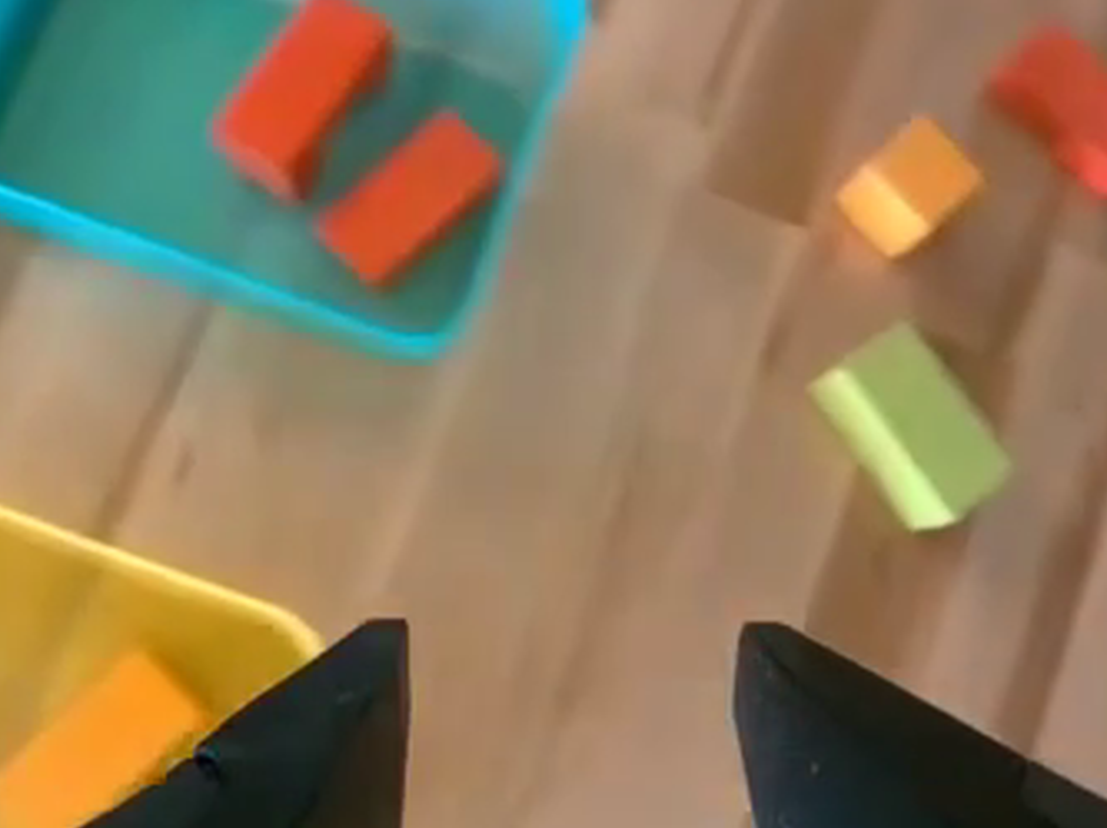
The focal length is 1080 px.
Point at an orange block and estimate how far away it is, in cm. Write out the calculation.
Position in the image: (320, 68)
Opposite edges: (247, 175), (362, 8)
Apparent size = sqrt((362 - 247)^2 + (175 - 8)^2) = 203 px
True size ≈ 6.4 cm
Depth = focal length * true size / apparent size = 1080 * 6.4 / 203 = 34.0 cm
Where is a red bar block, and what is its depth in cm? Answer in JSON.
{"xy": [1058, 91], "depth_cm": 37.4}
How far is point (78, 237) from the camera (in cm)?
33.5
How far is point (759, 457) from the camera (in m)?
0.365
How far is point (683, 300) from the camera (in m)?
0.370
